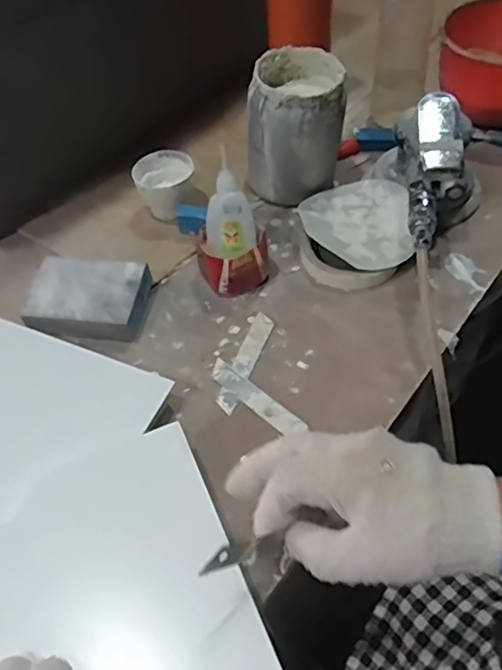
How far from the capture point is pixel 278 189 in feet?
1.926

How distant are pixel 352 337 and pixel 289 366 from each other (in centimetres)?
6.2

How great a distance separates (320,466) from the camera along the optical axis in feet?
1.024

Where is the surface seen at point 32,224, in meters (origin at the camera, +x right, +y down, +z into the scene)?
(-0.230, -0.117, 0.604)

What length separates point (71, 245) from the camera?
0.578 metres

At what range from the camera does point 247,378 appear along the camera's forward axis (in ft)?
1.533

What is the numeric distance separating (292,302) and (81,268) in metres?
0.192

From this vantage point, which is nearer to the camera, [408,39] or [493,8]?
[408,39]

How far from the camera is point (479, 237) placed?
22.00 inches

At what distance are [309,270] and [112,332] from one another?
0.189 meters

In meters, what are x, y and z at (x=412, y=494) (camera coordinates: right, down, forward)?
(0.084, 0.083, 0.299)

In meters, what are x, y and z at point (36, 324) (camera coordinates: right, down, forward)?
(-0.186, -0.009, 0.494)

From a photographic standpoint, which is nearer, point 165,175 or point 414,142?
point 414,142

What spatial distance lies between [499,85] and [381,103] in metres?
0.125

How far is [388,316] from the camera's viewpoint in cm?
50.5

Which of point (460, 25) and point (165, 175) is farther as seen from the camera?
point (460, 25)

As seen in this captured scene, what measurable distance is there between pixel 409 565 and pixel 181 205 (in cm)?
40.2

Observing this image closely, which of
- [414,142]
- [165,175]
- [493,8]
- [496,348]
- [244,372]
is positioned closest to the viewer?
[244,372]

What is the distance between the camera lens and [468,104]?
66.6 cm

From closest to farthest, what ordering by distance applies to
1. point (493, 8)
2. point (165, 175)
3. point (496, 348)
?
point (165, 175)
point (493, 8)
point (496, 348)

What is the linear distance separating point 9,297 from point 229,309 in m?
0.211

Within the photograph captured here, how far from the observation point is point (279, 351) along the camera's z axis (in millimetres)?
485

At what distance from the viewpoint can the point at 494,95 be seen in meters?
0.634
